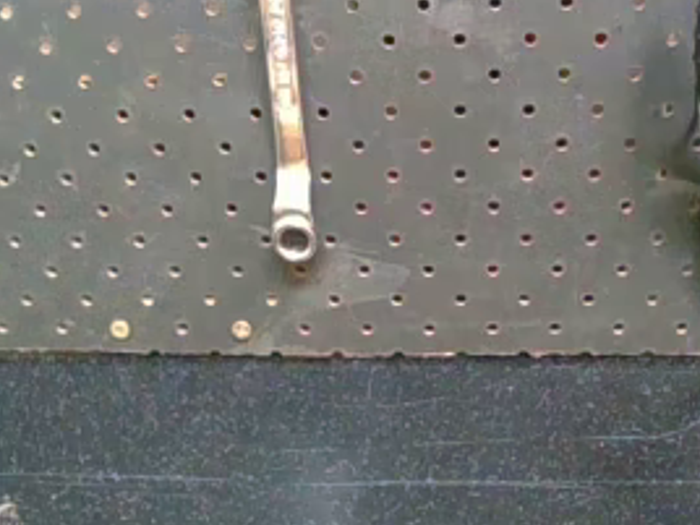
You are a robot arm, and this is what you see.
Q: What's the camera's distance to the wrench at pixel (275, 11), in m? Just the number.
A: 0.307
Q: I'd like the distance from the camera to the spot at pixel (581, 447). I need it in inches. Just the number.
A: 12.2
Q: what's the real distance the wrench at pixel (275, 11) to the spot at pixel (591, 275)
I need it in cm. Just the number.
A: 16.1
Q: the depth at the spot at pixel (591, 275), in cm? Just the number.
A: 34.0
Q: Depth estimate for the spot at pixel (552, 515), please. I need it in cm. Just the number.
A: 28.6
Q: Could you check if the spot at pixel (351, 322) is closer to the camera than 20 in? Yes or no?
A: yes
